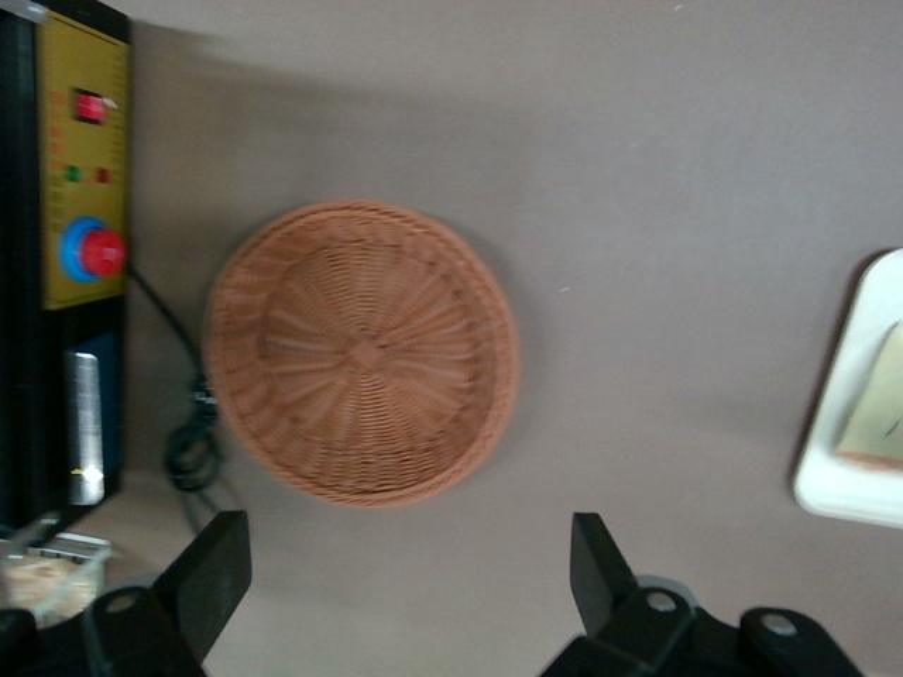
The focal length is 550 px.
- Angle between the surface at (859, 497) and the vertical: 88°
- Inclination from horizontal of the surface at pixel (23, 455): 34°
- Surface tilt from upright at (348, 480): 33°
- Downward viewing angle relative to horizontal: 75°
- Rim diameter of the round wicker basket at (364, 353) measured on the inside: 27.4 centimetres
